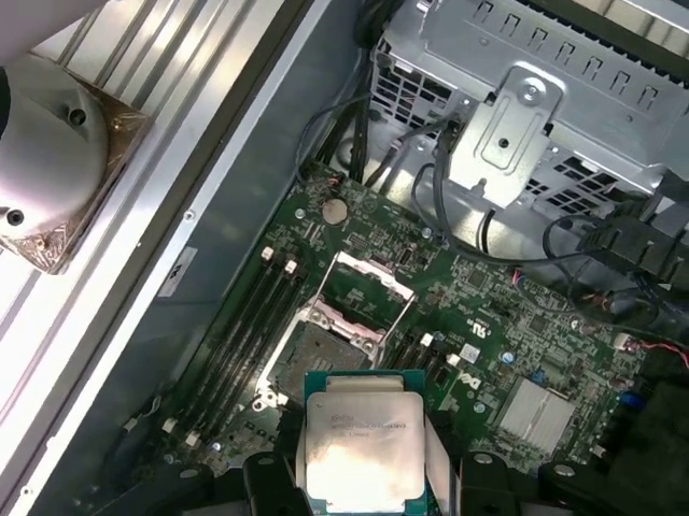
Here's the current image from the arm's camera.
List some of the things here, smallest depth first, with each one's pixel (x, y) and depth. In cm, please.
1. metal CPU socket: [365, 452]; 15.3 cm
2. black cable: [654, 292]; 25.9 cm
3. black cable: [135, 432]; 30.0 cm
4. silver heatsink: [533, 414]; 31.5 cm
5. green computer motherboard: [529, 386]; 31.9 cm
6. black cable: [546, 239]; 32.3 cm
7. black cable: [299, 155]; 32.3 cm
8. metal CPU socket: [317, 348]; 32.8 cm
9. black cable: [525, 295]; 33.2 cm
10. black cable: [483, 226]; 34.0 cm
11. black cable: [359, 160]; 35.1 cm
12. black cable: [399, 142]; 35.3 cm
13. black cable: [325, 153]; 35.7 cm

